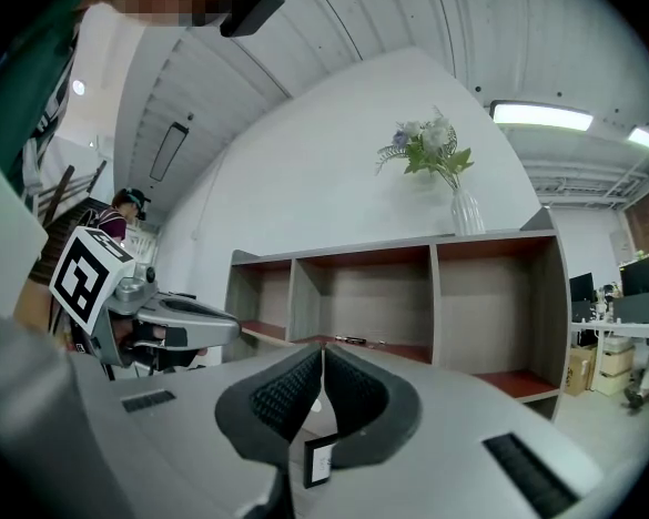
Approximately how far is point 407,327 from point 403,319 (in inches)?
0.92

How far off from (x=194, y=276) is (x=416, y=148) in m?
1.572

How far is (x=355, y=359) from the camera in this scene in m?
0.082

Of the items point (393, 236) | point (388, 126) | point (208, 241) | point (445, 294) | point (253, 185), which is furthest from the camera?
point (208, 241)

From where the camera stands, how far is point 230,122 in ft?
4.826

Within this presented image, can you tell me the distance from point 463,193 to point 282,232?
2.136ft

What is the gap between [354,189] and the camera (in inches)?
23.00

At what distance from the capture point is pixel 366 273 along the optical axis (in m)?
0.489

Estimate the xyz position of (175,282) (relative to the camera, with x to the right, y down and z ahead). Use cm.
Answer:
(-157.6, 24.4, 142.7)

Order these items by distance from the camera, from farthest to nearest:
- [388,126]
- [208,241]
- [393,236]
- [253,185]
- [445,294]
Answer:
[208,241]
[253,185]
[388,126]
[393,236]
[445,294]

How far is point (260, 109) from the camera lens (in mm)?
1385

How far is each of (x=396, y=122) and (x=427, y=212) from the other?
454mm

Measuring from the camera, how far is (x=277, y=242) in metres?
0.718

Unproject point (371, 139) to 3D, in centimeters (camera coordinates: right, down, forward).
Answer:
(19.6, -50.4, 60.2)

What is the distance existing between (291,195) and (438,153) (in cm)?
61.6

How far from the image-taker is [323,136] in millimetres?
753

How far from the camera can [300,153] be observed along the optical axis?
0.809 metres

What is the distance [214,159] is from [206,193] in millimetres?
719

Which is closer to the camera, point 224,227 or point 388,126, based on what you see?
point 388,126

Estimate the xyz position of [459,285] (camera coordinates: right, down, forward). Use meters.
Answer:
(0.339, 0.066, 0.353)

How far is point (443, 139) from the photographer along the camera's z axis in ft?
0.914

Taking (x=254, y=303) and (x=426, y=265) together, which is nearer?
(x=426, y=265)
